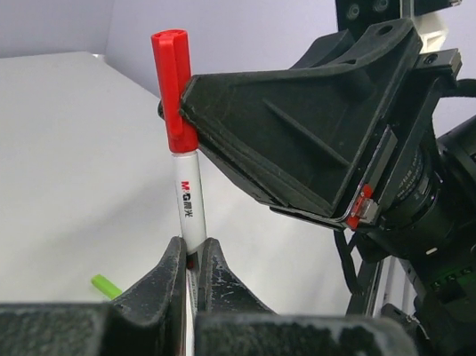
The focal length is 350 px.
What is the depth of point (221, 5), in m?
0.619
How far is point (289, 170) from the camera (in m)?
0.146
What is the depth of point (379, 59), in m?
0.157
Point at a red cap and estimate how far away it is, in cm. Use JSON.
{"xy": [170, 43], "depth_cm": 11.5}
